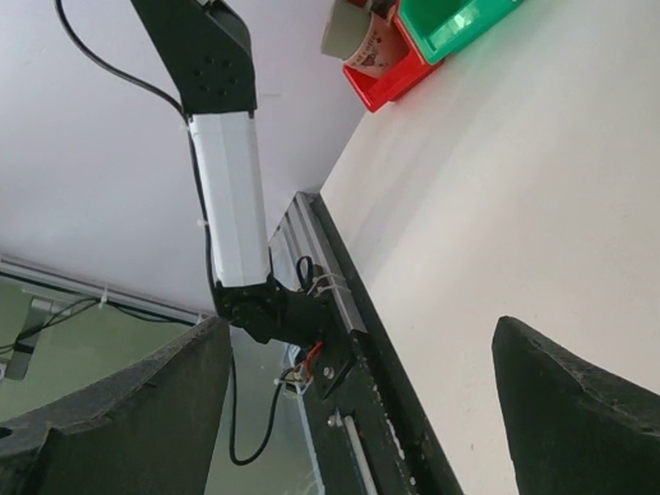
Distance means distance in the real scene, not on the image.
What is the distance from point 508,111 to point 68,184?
0.658 meters

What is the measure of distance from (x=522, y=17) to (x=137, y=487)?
0.580 meters

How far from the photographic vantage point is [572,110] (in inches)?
17.40

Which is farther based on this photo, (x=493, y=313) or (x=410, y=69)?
(x=410, y=69)

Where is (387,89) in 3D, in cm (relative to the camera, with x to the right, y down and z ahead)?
(7.3, -19.6, 69.0)

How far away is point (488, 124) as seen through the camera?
0.540 meters

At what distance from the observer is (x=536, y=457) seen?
0.355ft

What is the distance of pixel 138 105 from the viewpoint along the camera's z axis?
81.5 cm

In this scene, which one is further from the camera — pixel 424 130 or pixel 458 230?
pixel 424 130

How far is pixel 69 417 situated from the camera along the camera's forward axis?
0.082 meters

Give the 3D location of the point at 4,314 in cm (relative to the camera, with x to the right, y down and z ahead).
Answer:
(-53.4, 11.1, 93.7)

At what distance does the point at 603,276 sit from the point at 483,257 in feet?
0.414

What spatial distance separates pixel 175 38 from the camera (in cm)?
42.2

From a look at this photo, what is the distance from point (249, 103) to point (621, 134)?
292 mm

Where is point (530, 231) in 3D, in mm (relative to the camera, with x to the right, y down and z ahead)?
(163, -13, 438)

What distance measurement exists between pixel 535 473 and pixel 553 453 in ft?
0.042

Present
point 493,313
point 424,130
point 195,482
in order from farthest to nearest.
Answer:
point 424,130 > point 493,313 > point 195,482

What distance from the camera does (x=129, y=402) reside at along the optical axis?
0.089m

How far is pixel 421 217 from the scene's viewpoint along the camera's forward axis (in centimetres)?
58.5

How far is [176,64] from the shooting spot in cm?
43.4

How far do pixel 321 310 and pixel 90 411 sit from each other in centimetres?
59.0

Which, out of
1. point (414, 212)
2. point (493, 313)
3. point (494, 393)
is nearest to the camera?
point (494, 393)

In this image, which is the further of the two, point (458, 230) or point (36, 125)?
point (36, 125)
